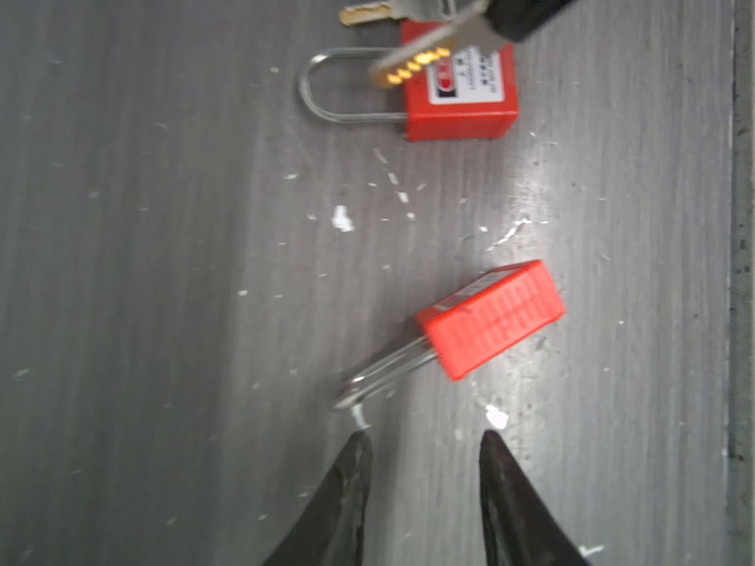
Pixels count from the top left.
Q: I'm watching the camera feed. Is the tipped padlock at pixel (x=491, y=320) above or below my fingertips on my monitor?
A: above
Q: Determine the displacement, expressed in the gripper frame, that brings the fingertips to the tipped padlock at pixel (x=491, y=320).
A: right by 2.4 cm, then up by 2.6 cm, then forward by 2.6 cm
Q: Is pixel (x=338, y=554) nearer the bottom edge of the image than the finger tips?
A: yes
